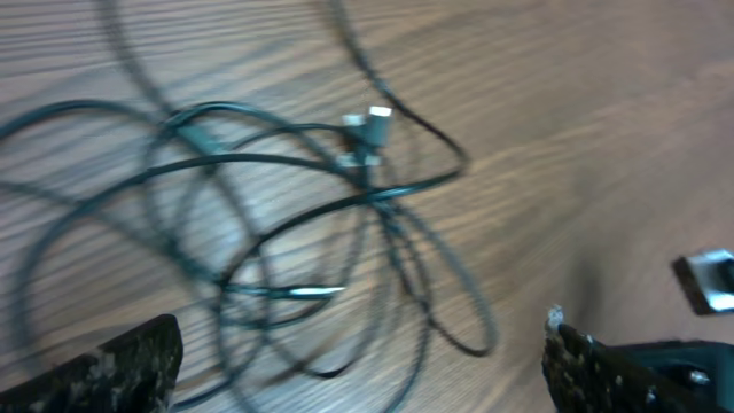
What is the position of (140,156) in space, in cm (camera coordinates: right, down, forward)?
(-12.2, -2.7, 19.8)

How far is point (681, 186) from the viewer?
43.2cm

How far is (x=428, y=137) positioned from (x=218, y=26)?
15.7cm

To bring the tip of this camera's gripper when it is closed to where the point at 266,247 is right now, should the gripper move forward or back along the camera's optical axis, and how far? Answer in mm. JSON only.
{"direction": "forward", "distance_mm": 127}

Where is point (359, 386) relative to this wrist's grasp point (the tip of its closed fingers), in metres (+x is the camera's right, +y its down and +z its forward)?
(-0.005, 0.081, 0.144)

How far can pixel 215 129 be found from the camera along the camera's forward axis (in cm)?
21.5

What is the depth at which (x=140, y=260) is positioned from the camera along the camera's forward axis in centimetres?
19.4

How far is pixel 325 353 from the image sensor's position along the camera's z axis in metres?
0.232

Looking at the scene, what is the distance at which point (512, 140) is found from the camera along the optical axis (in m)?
0.318

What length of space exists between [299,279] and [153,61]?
0.149 metres

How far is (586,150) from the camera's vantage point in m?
0.361

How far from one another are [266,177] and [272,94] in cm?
5.2

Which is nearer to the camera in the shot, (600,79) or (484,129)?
(484,129)

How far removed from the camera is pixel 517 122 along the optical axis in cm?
32.3

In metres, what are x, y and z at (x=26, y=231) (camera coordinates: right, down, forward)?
(-0.162, 0.011, 0.175)

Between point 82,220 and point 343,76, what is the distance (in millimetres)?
173

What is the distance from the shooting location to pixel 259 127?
0.743 ft

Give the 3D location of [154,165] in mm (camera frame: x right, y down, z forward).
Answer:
(-116, -23, 200)

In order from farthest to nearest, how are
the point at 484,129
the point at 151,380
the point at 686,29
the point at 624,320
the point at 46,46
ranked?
the point at 686,29, the point at 624,320, the point at 484,129, the point at 46,46, the point at 151,380

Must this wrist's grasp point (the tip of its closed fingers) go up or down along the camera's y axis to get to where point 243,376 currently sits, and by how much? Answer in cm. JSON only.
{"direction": "down", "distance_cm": 6.2}

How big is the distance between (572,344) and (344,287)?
170mm

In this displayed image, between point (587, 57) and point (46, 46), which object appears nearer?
point (46, 46)

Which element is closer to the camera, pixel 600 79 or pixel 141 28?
pixel 141 28

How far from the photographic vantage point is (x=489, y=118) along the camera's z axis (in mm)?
309

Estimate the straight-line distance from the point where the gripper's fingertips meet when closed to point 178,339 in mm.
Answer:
48

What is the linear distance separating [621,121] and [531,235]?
0.188 m

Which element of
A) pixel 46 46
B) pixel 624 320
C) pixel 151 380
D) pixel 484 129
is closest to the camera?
pixel 151 380
